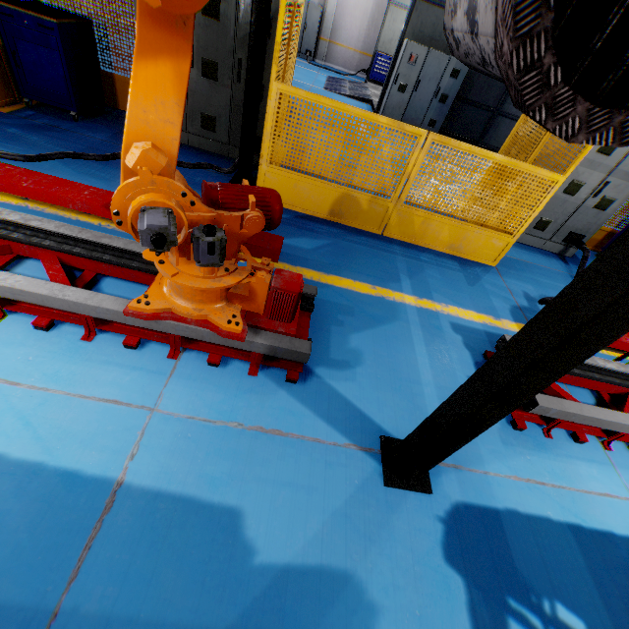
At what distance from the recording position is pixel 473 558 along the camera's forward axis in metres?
2.06

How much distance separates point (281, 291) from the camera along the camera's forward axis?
2.33 metres

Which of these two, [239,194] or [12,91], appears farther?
[12,91]

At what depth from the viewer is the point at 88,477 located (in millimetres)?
1844

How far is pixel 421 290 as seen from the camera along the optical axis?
4.14 m

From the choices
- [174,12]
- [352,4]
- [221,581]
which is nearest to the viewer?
[174,12]

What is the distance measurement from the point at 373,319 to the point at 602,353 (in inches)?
130

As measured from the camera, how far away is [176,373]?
7.99 ft

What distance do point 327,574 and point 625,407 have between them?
11.5 feet

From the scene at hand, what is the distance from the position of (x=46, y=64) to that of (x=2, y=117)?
3.24 ft

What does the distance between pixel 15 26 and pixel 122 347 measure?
513cm

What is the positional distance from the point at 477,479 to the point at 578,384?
6.45ft

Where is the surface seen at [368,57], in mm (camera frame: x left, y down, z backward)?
(-2988, -14339, -17547)

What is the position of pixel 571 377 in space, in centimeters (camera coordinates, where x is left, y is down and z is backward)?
(-276, 68, -338)

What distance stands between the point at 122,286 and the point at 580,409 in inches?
167

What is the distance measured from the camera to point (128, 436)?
204 centimetres

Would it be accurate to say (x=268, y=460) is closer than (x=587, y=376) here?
Yes

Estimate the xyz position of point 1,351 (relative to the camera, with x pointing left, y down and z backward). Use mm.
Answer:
(2208, 260, -2219)

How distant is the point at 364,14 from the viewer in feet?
53.7

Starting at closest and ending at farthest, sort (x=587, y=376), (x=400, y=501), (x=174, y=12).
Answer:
(x=174, y=12)
(x=400, y=501)
(x=587, y=376)

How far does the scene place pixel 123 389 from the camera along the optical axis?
2.25 m

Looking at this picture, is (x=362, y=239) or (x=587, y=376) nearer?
(x=587, y=376)

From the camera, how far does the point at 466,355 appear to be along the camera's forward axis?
3.46m
